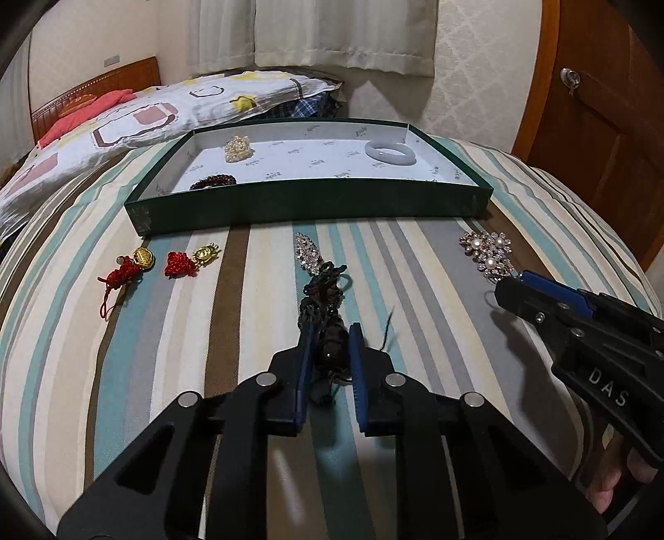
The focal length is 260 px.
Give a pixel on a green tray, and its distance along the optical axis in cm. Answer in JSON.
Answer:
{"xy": [307, 204], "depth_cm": 18.7}

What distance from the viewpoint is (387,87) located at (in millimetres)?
776

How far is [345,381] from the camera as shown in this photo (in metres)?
0.11

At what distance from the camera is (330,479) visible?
0.08m

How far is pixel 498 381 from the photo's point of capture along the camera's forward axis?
11.1cm

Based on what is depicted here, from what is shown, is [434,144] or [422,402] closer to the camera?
[422,402]

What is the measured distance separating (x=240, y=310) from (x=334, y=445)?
8.7 cm

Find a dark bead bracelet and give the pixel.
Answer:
(212,182)

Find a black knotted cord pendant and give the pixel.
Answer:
(328, 328)

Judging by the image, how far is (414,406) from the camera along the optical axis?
0.06 meters

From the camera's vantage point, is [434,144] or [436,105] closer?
[434,144]

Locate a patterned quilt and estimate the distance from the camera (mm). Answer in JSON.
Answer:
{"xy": [137, 116], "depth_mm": 468}

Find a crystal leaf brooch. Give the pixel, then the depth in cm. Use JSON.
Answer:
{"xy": [307, 252], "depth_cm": 16.6}

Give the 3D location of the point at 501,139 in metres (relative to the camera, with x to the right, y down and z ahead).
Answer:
(0.580, -0.440, 0.656)

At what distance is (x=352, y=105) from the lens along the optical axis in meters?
0.91

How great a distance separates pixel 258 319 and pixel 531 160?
0.95m

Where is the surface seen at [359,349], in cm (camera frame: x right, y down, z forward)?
(1.1, 3.2, 9.7)

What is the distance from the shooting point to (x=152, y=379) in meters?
0.10

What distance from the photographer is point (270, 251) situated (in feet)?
0.56

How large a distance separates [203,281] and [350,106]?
103.9 cm

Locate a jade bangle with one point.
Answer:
(389, 153)

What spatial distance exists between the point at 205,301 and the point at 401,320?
0.378 feet

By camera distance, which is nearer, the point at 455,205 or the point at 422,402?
the point at 422,402
